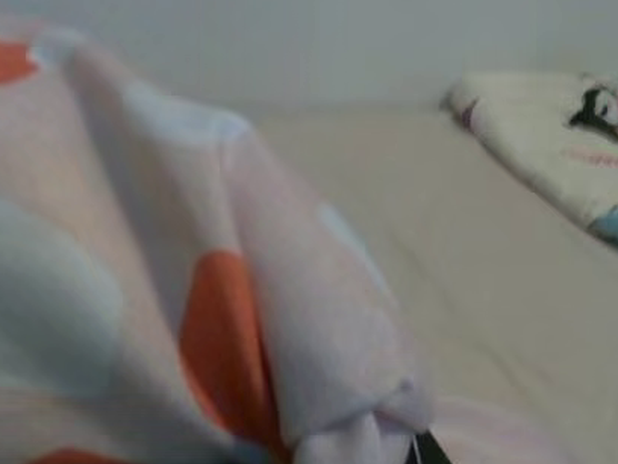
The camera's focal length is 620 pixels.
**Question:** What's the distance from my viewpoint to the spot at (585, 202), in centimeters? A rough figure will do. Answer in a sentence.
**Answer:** The camera is 91 centimetres from the spot at (585, 202).

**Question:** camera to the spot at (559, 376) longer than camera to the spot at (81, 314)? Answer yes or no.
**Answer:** yes

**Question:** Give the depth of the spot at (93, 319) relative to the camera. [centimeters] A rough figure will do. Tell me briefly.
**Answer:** Depth: 7 centimetres.

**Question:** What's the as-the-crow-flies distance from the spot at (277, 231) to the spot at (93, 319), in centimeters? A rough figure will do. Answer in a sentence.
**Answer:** That's roughly 2 centimetres.

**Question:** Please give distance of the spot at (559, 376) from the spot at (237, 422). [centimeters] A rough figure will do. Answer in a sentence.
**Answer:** They're about 65 centimetres apart.

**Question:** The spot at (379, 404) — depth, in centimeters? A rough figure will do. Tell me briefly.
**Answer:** Approximately 6 centimetres.

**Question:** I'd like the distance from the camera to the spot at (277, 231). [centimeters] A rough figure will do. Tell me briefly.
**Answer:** 7 centimetres or so.

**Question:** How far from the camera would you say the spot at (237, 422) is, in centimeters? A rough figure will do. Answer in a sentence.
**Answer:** It's about 7 centimetres away.

